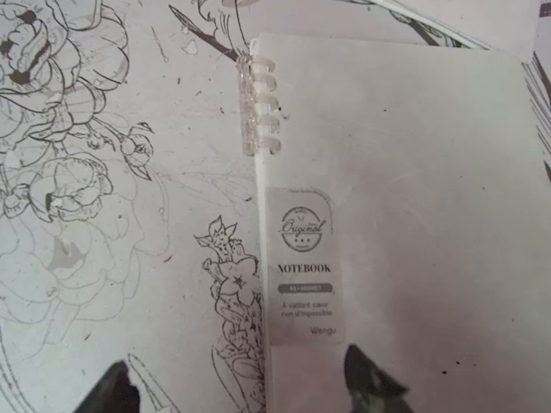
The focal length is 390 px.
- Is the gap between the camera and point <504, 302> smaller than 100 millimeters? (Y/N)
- N.
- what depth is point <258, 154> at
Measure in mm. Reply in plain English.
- It's about 176 millimeters away.
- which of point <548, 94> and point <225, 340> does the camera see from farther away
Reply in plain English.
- The more distant is point <548, 94>.
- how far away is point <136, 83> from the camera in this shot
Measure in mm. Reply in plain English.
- 171 millimeters, roughly.
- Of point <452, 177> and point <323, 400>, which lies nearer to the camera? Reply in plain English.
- point <323, 400>
